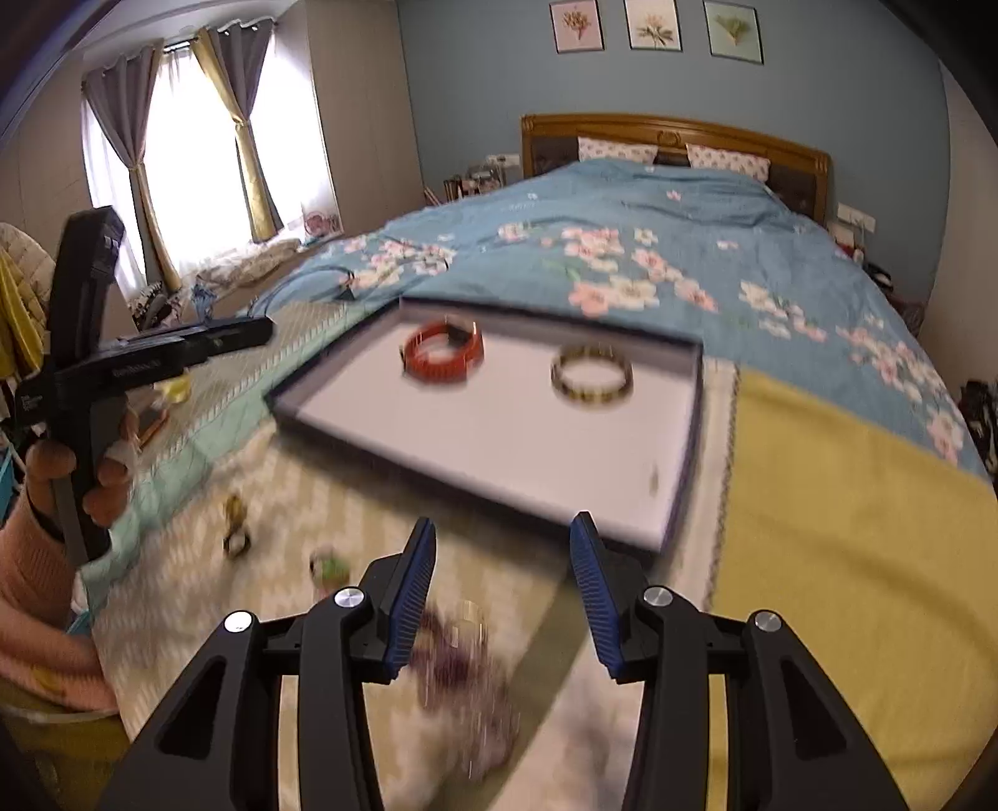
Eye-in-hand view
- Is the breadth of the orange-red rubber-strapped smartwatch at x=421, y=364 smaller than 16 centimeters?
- Yes.
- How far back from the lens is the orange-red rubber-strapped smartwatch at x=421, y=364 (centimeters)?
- Approx. 29.3 centimeters.
